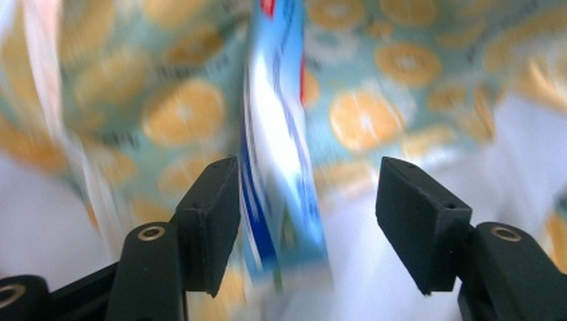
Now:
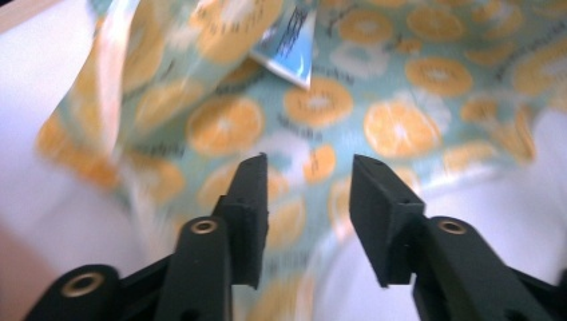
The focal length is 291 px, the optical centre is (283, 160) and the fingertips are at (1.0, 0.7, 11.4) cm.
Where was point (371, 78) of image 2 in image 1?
[339, 64]
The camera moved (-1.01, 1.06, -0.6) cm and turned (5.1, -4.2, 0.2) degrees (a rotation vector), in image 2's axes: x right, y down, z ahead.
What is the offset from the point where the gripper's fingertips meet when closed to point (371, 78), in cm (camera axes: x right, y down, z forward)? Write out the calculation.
Same point in image 1: (339, 64)
Lens distortion: small
With the camera's turn undone = (339, 64) rotated by (-5.1, 4.2, -0.2) degrees = (359, 90)
Shift in x = 359 - 371 = -12 px
Pixels from centre = 359 - 283 = 76 px
Depth = (focal length · move right - pixels from centre · move ahead) / shift = (291 · (-1.01) - 76 · (-0.6)) / (-12) = (-293.91 - (-45.6)) / (-12) = -248.31 / (-12) = 20.7 cm
Right of the camera = (x - centre x) · depth / focal length = (371 - 283) · 20.7 / 291 = 6.3 cm
Down from the camera = (y - centre y) · depth / focal length = (78 - 160) · 20.7 / 291 = -5.8 cm
Offset = (right, down, depth) - fingertips = (6.3, -5.8, 20.7) - (1.0, 0.7, 11.4) = (5.3, -6.5, 9.3) cm
If I closed now, would that point be between the fingertips? no
